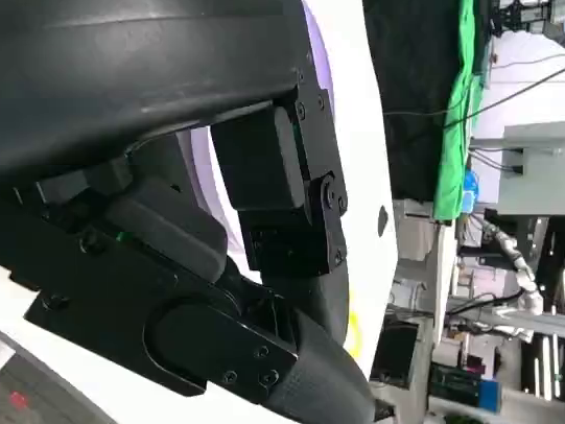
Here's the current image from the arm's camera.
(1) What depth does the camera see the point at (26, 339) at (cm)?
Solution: Approx. 18.7 cm
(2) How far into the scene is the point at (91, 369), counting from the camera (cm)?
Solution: Approx. 21.6 cm
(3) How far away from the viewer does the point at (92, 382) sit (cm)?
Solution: Approx. 21.5 cm
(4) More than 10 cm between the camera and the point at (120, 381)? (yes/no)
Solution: Yes
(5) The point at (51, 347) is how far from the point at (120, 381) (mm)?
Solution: Approx. 49 mm
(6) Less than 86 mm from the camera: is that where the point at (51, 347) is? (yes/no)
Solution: No
